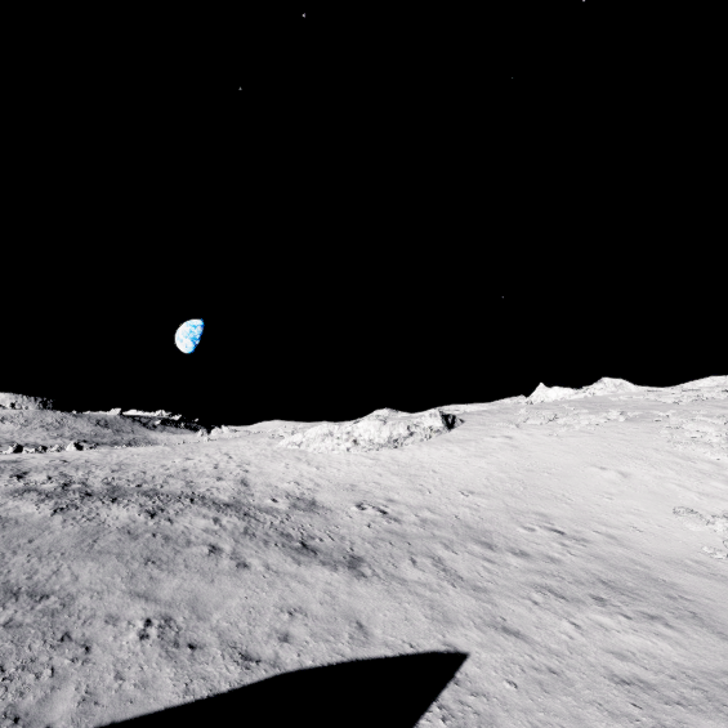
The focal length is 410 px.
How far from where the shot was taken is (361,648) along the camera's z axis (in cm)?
952

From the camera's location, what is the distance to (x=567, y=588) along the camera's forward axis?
13266mm

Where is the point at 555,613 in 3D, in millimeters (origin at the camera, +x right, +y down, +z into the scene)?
(5528, 7295, 11754)

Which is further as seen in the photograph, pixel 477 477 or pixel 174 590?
pixel 477 477

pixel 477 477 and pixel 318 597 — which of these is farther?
pixel 477 477

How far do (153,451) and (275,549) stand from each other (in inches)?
1186

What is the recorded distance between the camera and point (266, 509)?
19.2 m

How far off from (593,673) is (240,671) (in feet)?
26.1

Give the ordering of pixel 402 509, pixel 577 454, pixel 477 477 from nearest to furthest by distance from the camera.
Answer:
pixel 402 509 → pixel 477 477 → pixel 577 454

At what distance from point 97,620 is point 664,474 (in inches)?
1034

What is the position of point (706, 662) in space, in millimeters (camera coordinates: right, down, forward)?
(8276, 7296, 9898)

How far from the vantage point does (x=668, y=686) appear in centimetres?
908

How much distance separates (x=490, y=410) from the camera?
139 ft

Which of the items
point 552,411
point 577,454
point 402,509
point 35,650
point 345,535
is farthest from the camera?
point 552,411

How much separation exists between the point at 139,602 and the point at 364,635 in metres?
5.87

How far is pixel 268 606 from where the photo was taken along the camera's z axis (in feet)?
35.7

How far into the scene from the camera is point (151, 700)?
7.25m

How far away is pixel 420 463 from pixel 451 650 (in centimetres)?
1848

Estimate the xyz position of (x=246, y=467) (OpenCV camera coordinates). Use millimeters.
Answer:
(-8587, 7725, 29562)

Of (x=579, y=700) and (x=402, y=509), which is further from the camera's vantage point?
(x=402, y=509)

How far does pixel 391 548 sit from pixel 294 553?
12.2ft

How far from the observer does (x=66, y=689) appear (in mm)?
7206

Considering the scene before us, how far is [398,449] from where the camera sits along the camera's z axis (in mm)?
32071
